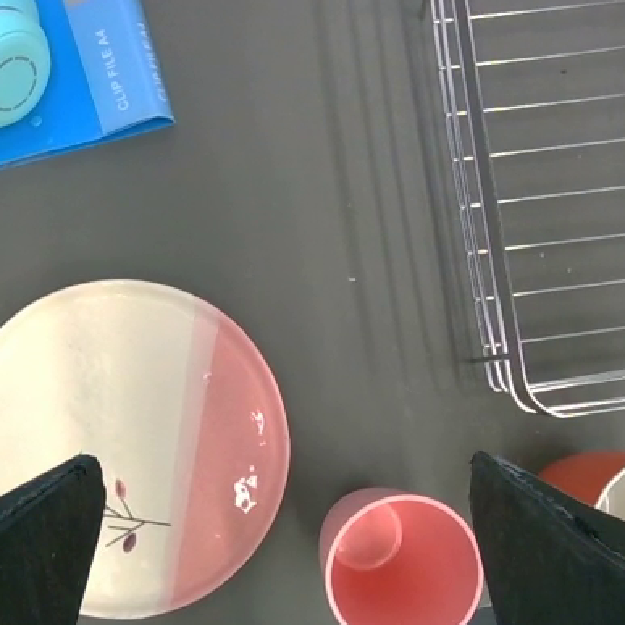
Q1. Suppose a robot drags the dish rack at <617, 133> a little to the right. Relative to the image, is that away from the centre or toward the centre?
1. toward the centre 2. away from the centre
A1. 2

Q2. Suppose a sheet of paper hides the photo's left half. Would most of the cream-and-pink plate at <130, 372> be hidden?
1. no 2. yes
A2. 2

